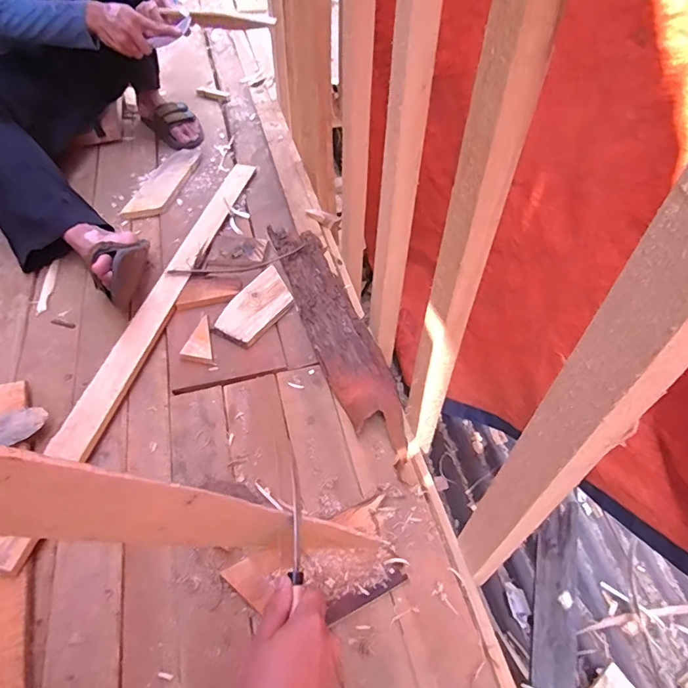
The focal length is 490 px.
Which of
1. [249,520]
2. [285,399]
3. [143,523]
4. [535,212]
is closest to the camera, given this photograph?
[143,523]

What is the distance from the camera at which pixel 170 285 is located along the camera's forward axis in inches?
35.98

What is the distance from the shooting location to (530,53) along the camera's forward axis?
0.329 metres

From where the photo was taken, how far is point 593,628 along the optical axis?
1075mm

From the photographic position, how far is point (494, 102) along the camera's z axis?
1.206ft

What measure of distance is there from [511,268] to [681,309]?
0.900 meters

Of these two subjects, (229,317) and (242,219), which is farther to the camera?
(242,219)

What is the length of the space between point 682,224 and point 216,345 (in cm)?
72.0

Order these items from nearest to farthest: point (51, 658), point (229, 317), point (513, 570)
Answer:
point (51, 658)
point (229, 317)
point (513, 570)

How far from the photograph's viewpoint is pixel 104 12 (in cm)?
97.6

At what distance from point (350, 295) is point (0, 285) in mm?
681

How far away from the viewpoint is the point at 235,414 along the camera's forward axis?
774 mm

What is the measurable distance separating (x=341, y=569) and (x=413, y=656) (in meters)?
0.126

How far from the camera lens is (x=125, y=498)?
31.7 cm

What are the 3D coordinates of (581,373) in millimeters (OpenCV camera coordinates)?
(166, 20, 337)

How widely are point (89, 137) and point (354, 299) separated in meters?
0.875

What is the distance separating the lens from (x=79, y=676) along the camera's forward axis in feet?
1.816

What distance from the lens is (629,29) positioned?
0.723m

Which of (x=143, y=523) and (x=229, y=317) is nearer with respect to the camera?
(x=143, y=523)

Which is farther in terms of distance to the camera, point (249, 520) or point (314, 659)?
point (249, 520)

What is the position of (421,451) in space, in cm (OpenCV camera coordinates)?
(11.9, 16.6, 74.7)

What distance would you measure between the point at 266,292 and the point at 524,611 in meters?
0.910

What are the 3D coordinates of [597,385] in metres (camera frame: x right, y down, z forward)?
(0.169, 0.027, 0.323)
